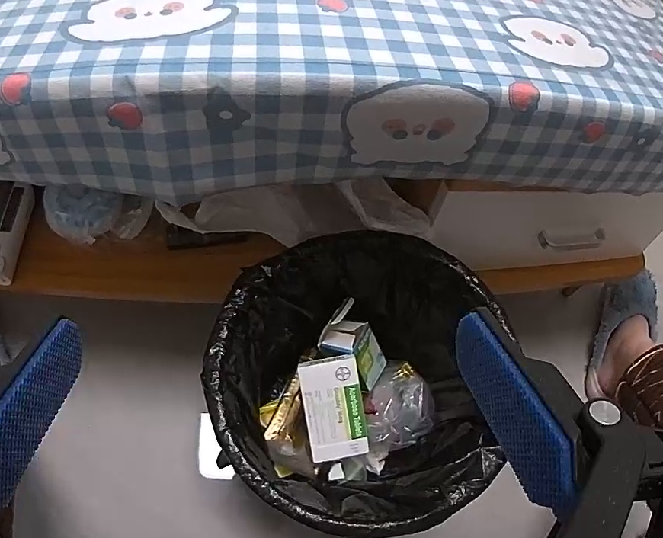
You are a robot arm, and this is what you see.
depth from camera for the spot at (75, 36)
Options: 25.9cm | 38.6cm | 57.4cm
25.9cm
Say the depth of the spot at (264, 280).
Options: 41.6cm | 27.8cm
41.6cm
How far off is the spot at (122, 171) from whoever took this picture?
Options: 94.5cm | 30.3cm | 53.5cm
30.3cm
